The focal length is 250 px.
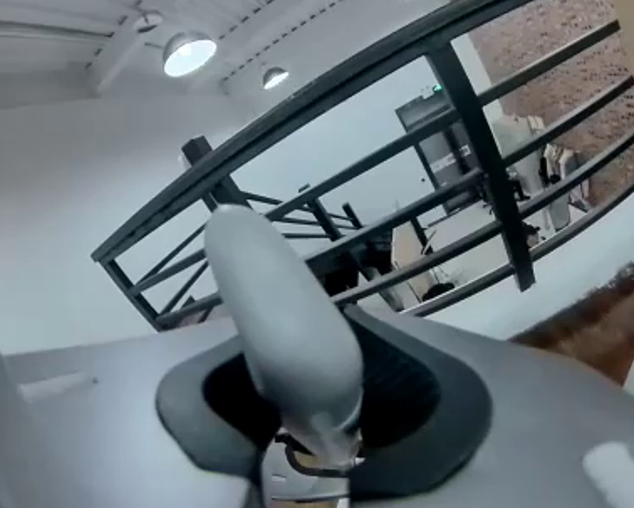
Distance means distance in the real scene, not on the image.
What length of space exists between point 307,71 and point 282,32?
3.234 feet

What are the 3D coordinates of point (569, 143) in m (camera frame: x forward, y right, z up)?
(2.891, 4.377, 1.577)

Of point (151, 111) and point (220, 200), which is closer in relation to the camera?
point (220, 200)

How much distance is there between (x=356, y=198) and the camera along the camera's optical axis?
5.715 metres

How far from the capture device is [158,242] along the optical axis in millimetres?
2577

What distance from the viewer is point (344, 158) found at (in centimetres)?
527.8

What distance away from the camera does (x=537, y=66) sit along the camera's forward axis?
36.5 cm

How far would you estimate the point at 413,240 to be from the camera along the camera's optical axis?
4483 mm

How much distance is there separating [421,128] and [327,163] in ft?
16.929

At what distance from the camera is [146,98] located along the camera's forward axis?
270.7cm

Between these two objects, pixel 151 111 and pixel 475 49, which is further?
pixel 475 49

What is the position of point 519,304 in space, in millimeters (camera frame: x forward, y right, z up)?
(719, 651, -205)

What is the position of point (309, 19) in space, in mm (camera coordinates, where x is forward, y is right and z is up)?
(3743, -239, 4743)

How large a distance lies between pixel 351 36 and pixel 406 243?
4348 millimetres

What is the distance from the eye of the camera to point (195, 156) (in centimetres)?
169.8

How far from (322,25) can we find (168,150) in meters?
4.015

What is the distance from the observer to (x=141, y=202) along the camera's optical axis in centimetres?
248.2

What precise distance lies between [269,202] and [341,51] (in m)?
4.077

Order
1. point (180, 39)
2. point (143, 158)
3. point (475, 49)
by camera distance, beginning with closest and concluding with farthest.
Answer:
1. point (180, 39)
2. point (143, 158)
3. point (475, 49)

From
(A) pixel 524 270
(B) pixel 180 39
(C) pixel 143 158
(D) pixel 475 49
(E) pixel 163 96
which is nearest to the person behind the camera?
(A) pixel 524 270

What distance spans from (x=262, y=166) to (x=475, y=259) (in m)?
4.783

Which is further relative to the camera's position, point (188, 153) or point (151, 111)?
point (151, 111)

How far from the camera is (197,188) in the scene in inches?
26.45
